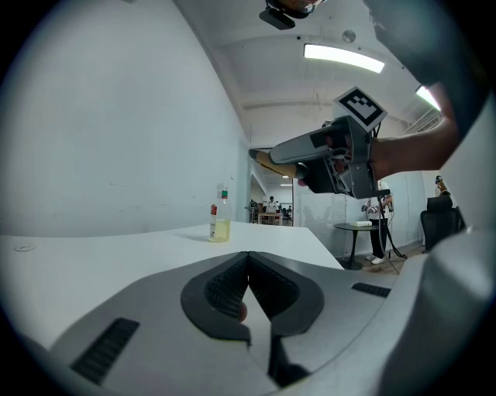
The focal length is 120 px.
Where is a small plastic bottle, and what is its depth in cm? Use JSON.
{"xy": [219, 210], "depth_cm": 37.7}
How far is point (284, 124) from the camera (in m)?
2.232
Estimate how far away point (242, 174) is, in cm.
193.3
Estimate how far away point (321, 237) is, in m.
2.013
